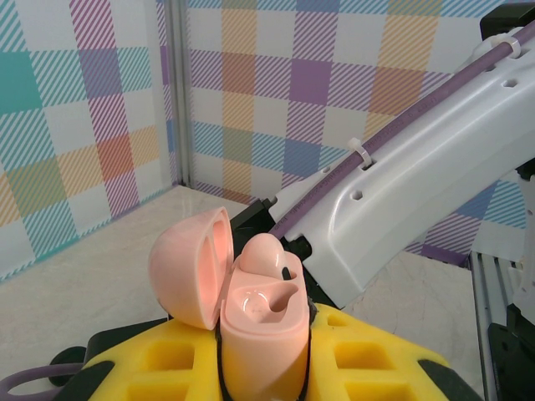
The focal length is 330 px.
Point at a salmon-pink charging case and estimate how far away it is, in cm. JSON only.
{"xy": [263, 335], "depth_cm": 6.4}
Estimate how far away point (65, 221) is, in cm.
65.1
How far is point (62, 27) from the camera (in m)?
0.560
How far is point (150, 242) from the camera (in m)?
0.659
